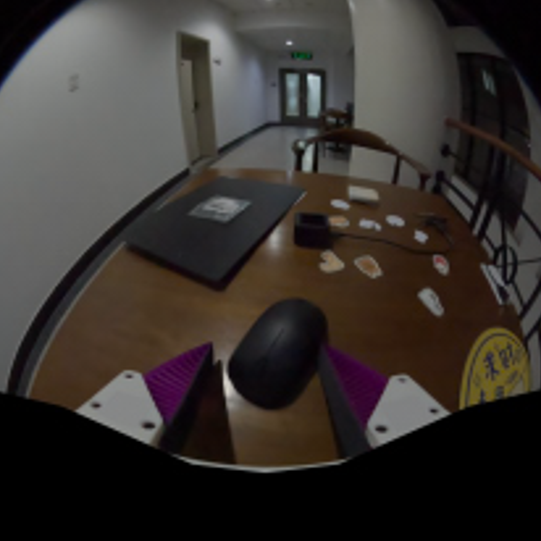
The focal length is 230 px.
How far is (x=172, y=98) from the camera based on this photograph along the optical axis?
1.880 m

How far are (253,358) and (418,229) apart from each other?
393 mm

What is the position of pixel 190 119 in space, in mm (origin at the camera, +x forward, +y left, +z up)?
(2745, 1193, 2260)

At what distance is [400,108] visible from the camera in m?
0.955

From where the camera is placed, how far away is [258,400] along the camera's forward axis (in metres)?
0.155

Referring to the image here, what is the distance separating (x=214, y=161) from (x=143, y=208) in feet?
5.591

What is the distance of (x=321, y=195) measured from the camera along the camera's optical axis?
1.522 ft

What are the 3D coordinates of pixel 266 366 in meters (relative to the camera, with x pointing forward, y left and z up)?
(0.152, 0.002, -0.067)

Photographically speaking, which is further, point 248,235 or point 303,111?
point 303,111

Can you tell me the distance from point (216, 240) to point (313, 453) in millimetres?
289

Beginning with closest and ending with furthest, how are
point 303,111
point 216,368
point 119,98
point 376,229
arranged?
point 216,368 → point 376,229 → point 119,98 → point 303,111

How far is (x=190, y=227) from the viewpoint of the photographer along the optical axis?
1.153 ft

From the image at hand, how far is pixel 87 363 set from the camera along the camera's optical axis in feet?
0.585

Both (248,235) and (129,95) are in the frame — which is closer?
(248,235)

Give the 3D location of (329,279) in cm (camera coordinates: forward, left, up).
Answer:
(28.0, -7.4, -1.2)

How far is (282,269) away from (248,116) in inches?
212.80

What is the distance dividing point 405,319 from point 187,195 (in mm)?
459

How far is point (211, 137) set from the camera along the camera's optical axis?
10.407 feet

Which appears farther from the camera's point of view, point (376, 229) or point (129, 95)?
point (129, 95)

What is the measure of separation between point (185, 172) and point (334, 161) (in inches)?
96.70

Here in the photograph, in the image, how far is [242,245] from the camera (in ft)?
1.024

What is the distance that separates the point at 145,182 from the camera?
2006mm

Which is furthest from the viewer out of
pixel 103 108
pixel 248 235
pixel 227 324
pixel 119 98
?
pixel 119 98
